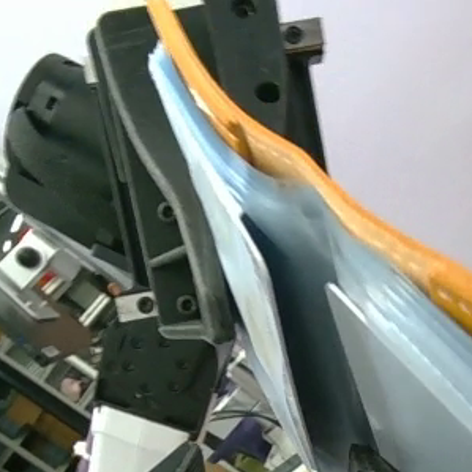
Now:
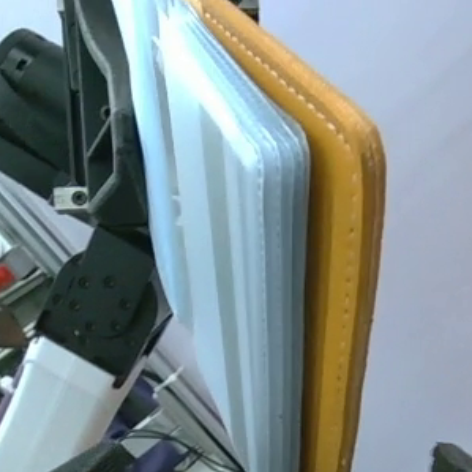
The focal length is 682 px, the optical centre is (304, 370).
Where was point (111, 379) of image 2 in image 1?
moved
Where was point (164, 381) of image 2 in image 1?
[236, 359]
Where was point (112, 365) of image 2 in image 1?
moved
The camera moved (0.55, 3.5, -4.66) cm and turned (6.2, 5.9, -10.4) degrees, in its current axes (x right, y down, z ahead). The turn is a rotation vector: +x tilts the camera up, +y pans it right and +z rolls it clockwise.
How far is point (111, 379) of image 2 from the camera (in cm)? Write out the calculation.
Same point in image 1: it moved, so can't triangulate
Depth by eye ≈ 38.9 cm
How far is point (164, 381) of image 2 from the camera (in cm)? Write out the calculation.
Same point in image 1: (236, 359)
Lens distortion: small
Without the rotation = (236, 359) rotated by (-6.2, -5.9, 10.4) degrees = (160, 414)
Shift in y = 414 − 381 = 33 px
Pixels from centre = 414 − 370 = 44 px
Depth = (focal length × move down − pixels from centre × move ahead) / shift = (682 × 3.5 − 44 × (-4.66)) / 33 = (2387 − (-205.04)) / 33 = 2592.04 / 33 = 78.5 cm
